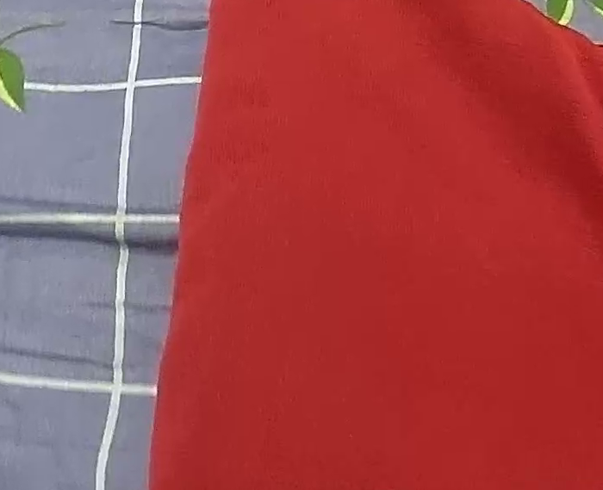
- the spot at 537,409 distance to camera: 22.1 centimeters
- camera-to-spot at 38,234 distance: 23.6 centimeters
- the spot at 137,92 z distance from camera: 25.7 centimeters
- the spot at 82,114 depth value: 25.1 centimeters
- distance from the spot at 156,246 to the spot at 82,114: 6.7 centimeters
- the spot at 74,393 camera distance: 22.1 centimeters
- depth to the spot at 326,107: 23.4 centimeters
